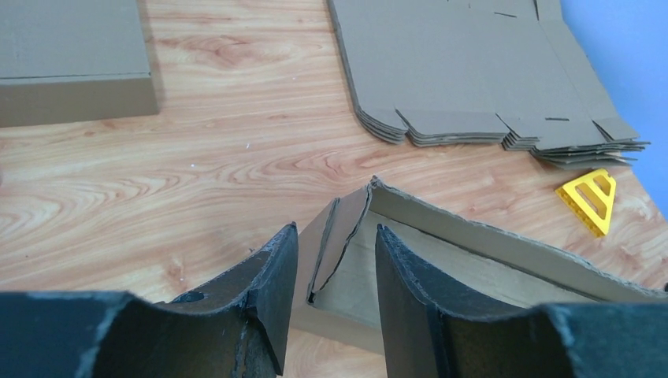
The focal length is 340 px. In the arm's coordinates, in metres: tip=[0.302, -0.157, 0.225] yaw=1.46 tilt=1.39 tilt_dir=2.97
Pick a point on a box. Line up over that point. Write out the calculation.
Box: at (75, 68)
Where the gripper would land: (270, 309)
Offset right in the image ≈ -0.201 m
Offset up in the image ≈ 0.181 m
Image right, in the arm's axes = (cos(yaw), sin(yaw)) = (cos(1.46), sin(1.46)) = (0.111, 0.994)
Image up, in the arm's axes = (-sin(yaw), cos(yaw)) = (-0.994, 0.111)
Move = offset right × image right + offset up × image up = -0.201 × (0.111, 0.994) + 0.181 × (-0.994, 0.111) = (-0.202, -0.180) m
Target = tip + move = (0.302, -0.157) + (-0.202, -0.180) = (0.100, -0.337) m
Distance to move = √((-0.202)² + (-0.180)²) = 0.271 m
Already lined up (within 0.02 m)? 0.271 ≥ 0.02, so no
